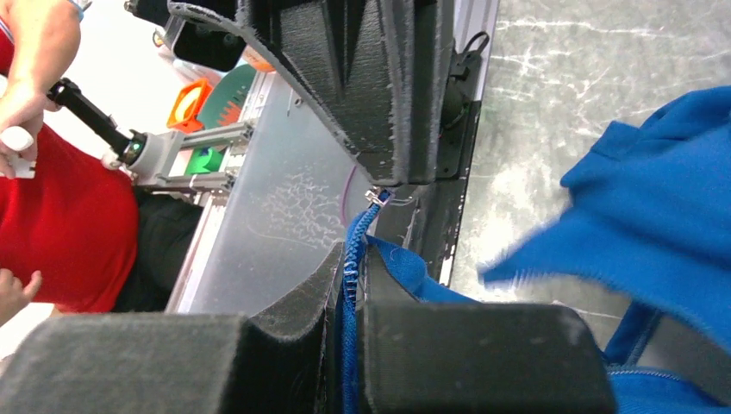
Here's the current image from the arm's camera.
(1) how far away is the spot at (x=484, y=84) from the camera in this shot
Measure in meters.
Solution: 0.510 m
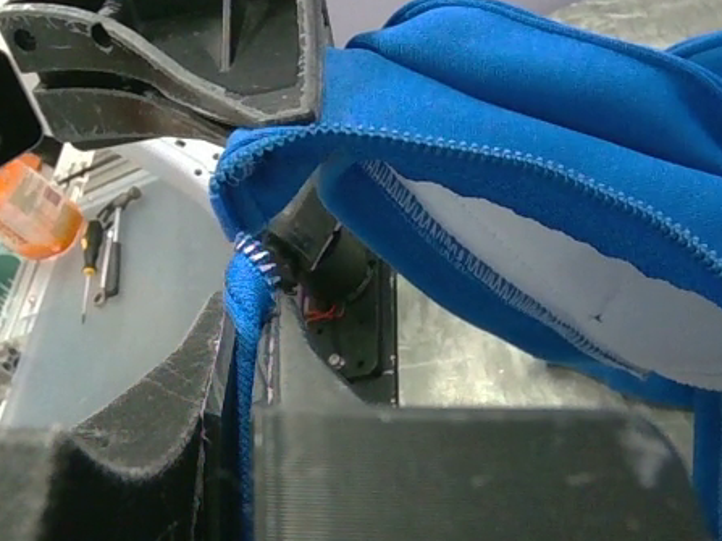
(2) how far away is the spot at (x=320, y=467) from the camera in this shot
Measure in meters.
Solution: 0.033 m
